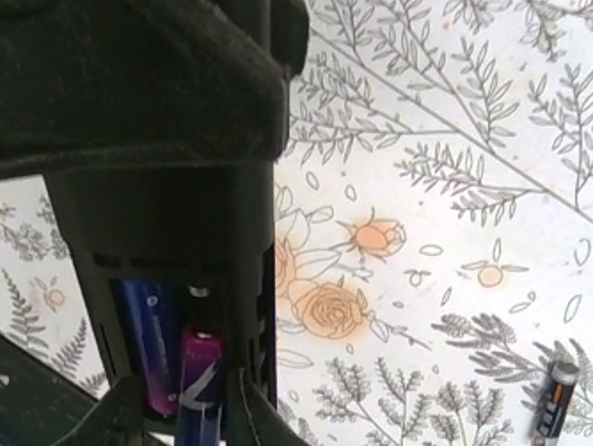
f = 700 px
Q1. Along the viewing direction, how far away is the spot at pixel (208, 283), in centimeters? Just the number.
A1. 12.5

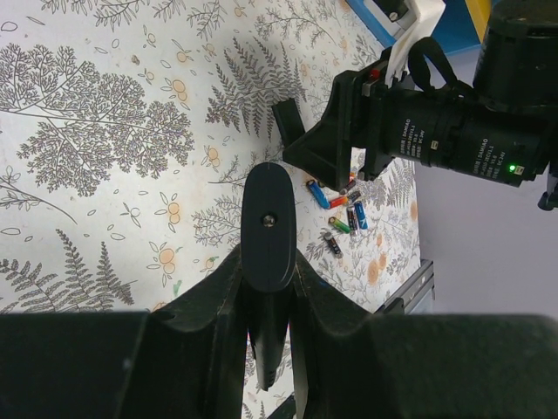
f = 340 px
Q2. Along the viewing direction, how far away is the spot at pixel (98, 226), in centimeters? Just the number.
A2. 22.1

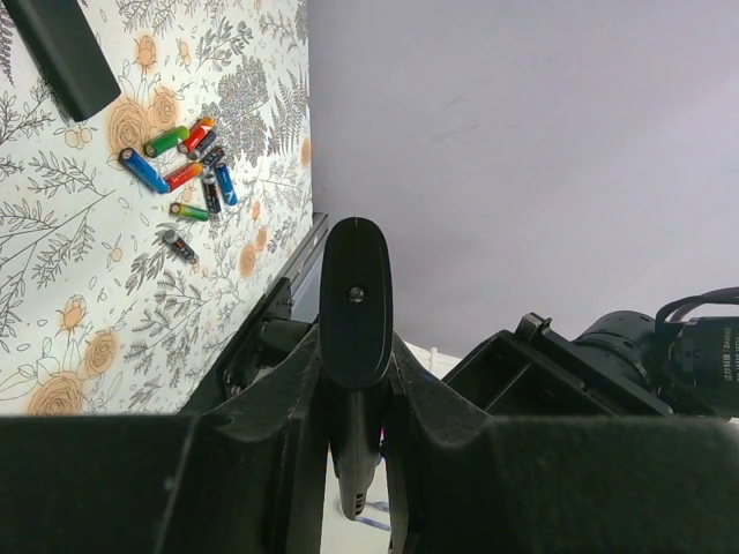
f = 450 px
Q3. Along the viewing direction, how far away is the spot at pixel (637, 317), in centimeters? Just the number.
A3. 29.4

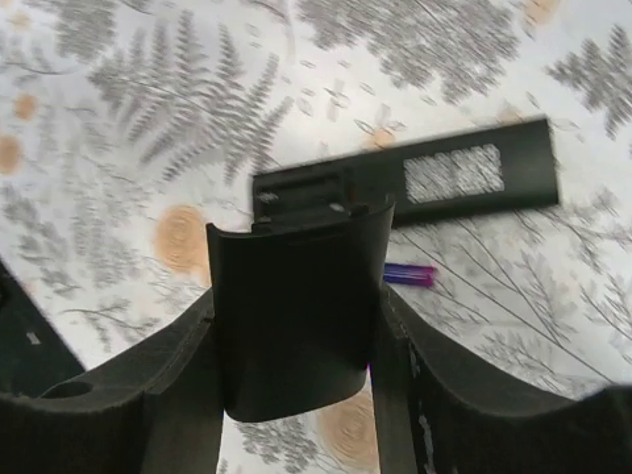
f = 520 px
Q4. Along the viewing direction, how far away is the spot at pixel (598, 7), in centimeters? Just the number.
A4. 22.3

